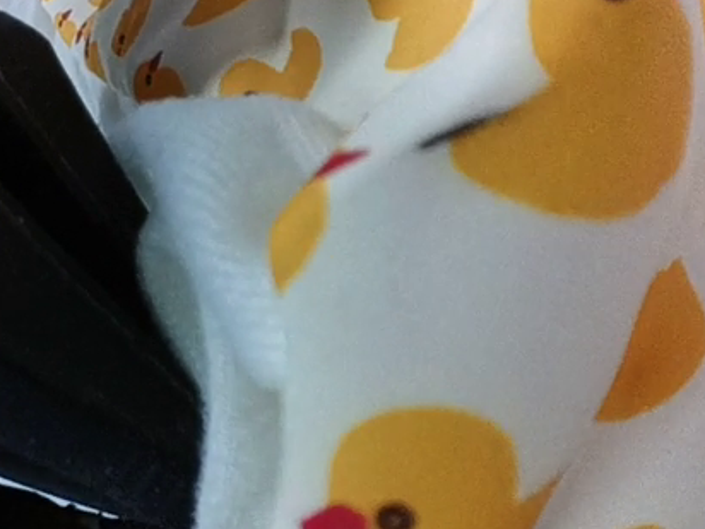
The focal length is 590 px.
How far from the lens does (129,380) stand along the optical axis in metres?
0.05

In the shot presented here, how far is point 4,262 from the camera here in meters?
0.04

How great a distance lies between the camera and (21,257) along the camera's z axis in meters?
0.04

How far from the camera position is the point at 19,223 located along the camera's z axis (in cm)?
4.5

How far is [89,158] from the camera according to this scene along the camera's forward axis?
2.39 inches

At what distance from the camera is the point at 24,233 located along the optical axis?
0.04 m
